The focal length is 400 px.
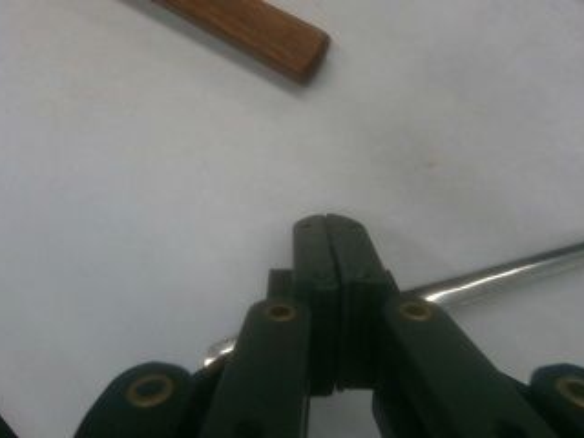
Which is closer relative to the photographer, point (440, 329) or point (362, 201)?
point (440, 329)

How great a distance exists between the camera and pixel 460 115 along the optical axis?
4.81 inches

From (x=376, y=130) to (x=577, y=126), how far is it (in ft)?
0.198

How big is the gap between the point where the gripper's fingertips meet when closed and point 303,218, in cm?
1.0

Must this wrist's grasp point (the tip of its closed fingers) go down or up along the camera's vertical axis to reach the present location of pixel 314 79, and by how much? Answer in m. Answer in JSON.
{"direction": "up", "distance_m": 0.051}

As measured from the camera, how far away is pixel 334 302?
7.4 centimetres

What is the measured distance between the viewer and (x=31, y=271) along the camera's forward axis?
0.385ft

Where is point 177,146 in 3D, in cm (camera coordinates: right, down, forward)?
(-3.6, -2.3, 12.4)

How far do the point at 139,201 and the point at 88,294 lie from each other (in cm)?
3.1

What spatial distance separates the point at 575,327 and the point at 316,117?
94 millimetres

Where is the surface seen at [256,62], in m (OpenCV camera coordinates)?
(-0.012, -0.051, 0.129)

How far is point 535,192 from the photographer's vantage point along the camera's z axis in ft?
0.381

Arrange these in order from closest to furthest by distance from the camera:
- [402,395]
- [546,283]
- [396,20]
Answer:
1. [402,395]
2. [546,283]
3. [396,20]

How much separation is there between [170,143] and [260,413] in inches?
3.77

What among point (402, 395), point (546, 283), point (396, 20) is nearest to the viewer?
point (402, 395)

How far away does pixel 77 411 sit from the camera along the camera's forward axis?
109 millimetres

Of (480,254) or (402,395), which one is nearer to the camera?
(402,395)

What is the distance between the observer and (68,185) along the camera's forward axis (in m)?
0.123

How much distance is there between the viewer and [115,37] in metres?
0.134

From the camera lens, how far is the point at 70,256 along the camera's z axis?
0.118 meters

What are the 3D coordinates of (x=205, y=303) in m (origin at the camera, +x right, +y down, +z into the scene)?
(-0.025, 0.024, 0.113)

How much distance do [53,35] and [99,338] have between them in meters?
0.103

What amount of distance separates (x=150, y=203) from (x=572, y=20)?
146 mm

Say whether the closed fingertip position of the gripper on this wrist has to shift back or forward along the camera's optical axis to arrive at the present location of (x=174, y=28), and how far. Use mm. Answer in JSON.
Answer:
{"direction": "forward", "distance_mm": 21}

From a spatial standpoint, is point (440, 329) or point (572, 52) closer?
point (440, 329)

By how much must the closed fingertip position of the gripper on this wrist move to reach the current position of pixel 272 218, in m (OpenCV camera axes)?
(-0.014, -0.007, 0.005)

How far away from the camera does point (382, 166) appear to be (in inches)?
4.71
